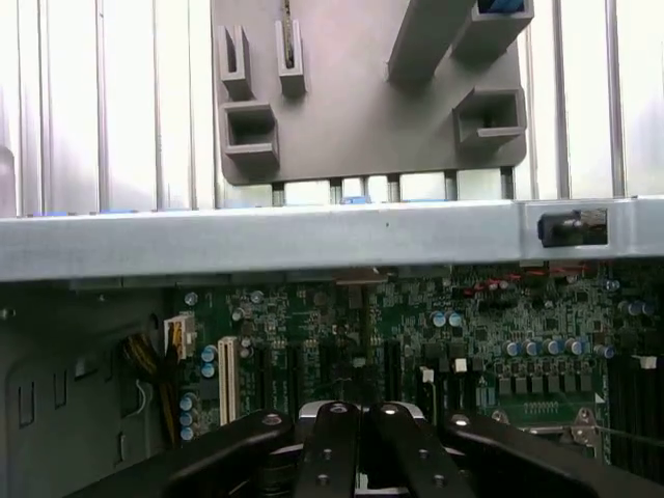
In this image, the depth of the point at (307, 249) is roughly 0.12 meters.
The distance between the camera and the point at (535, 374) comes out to 0.26 meters.
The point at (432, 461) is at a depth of 0.08 meters.
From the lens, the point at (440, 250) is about 0.12 meters away.
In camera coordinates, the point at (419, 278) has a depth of 0.27 meters.
